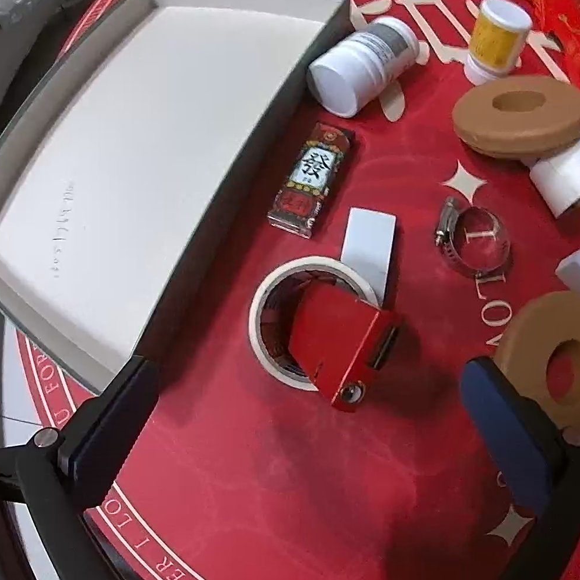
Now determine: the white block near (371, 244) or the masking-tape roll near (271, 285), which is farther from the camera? white block
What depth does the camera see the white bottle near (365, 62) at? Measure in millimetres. 179
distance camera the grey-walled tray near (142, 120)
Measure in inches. 8.5
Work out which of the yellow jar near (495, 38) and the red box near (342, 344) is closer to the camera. red box
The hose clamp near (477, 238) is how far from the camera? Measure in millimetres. 178
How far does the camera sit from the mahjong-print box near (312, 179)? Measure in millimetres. 184
